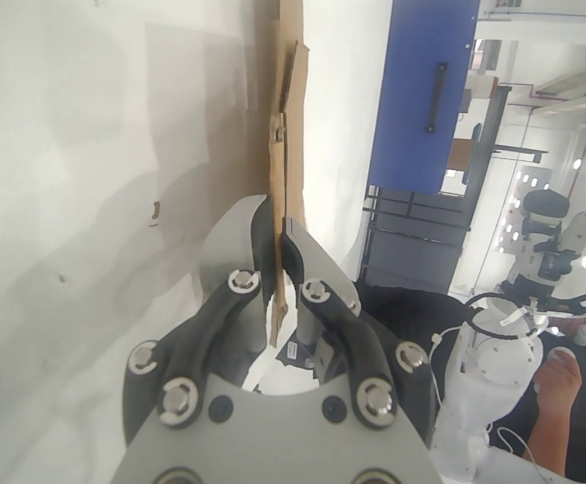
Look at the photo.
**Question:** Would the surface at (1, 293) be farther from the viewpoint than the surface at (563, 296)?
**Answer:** no

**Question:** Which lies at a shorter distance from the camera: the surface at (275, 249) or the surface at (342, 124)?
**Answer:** That's the surface at (275, 249).

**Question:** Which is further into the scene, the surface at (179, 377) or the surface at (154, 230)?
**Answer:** I think the surface at (154, 230).

